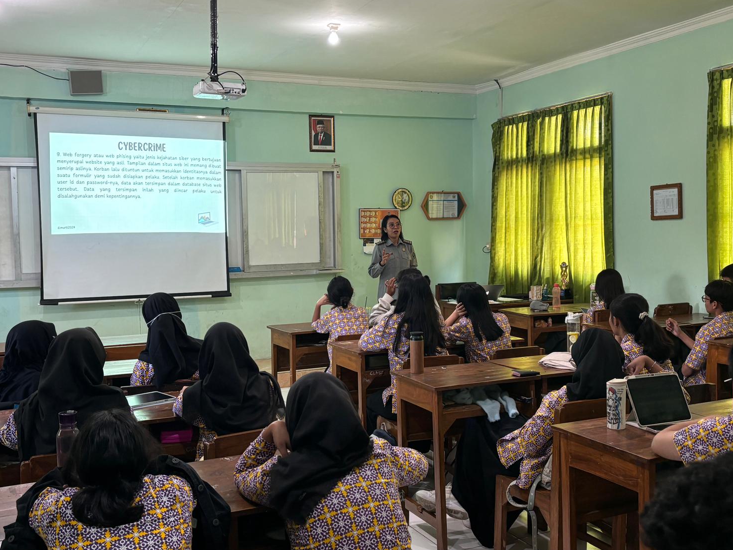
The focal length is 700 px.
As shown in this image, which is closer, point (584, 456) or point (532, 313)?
point (584, 456)

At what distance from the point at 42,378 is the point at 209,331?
65cm

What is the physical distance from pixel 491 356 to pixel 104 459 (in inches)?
115

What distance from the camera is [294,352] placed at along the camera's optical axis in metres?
5.41

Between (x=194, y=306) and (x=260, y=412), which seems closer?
(x=260, y=412)

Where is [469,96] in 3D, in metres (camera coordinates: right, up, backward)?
(1.26, 2.18, -8.44)

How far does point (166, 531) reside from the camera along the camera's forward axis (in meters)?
1.57

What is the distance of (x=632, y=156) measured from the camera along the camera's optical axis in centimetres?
633

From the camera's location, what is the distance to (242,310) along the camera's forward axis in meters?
7.55

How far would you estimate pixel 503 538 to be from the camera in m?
2.94

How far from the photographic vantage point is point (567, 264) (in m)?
6.96

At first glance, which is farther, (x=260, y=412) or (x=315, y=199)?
(x=315, y=199)

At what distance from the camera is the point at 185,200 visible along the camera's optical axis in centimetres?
718

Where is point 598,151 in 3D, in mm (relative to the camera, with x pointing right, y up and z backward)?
(2232, 1183, -6669)

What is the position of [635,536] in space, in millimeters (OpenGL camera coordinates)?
(1034, -1004, -2680)

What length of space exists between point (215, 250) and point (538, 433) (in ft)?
17.1

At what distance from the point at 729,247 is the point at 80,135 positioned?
5.86 meters

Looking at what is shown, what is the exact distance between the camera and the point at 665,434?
2045mm

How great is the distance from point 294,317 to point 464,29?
11.8ft

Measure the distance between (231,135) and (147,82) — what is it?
38.4 inches

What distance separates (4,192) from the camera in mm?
6566

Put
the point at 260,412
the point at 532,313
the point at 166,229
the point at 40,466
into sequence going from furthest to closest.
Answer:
the point at 166,229
the point at 532,313
the point at 260,412
the point at 40,466

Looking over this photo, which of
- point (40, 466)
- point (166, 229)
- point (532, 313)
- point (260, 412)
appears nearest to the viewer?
point (40, 466)
